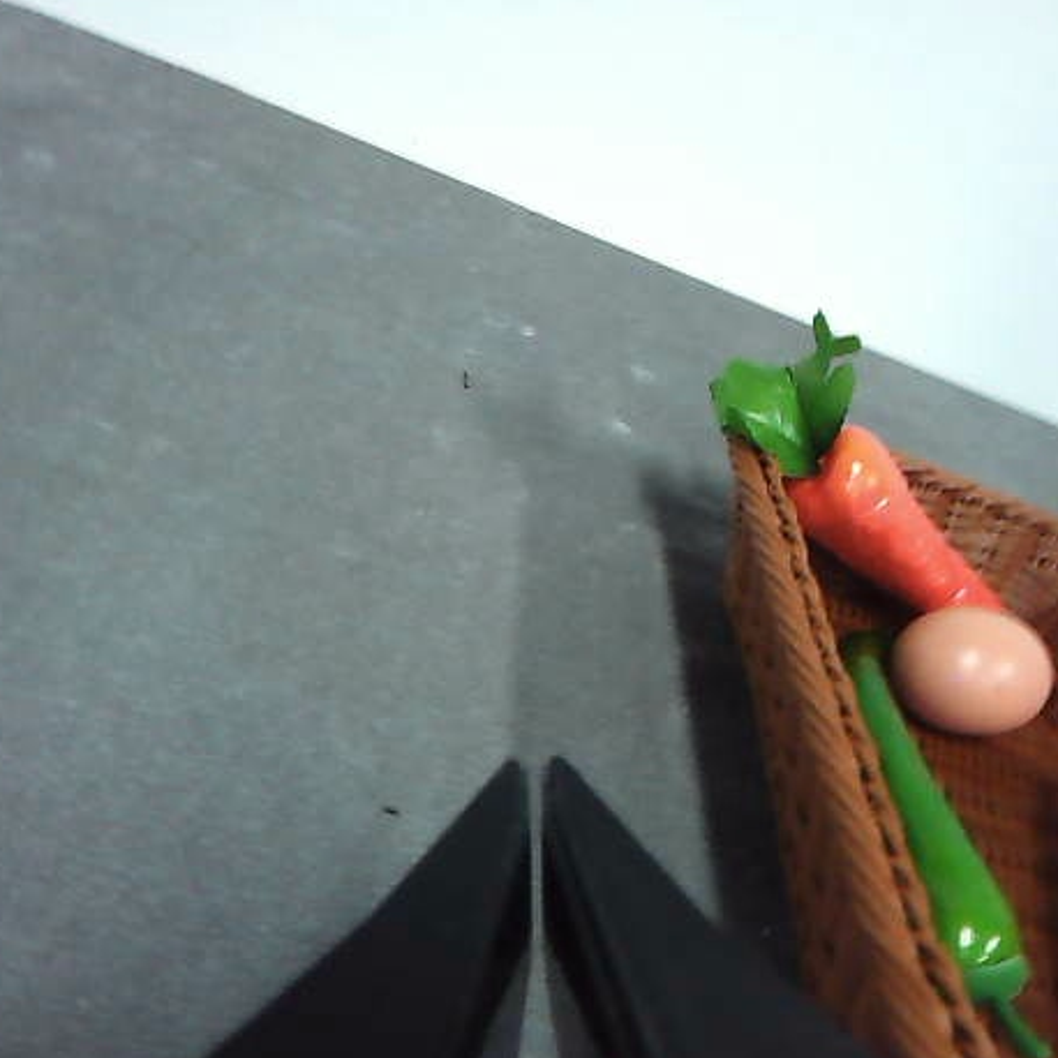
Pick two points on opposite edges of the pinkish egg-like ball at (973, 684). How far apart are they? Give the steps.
Actual size ≈ 4.4 cm
Edge pixels: (973, 608), (973, 735)
Size in pixels = 735 - 608 = 127 px
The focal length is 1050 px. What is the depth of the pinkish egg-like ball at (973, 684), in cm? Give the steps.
Distance from the camera = focal length · actual size / size in pixels = 1050 · 4.4 / 127 = 36.4 cm
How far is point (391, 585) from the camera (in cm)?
35.0
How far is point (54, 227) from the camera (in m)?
0.453
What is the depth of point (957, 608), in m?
0.377
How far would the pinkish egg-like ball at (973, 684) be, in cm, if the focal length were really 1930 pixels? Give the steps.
Distance from the camera = focal length · actual size / size in pixels = 1930 · 4.4 / 127 = 66.9 cm
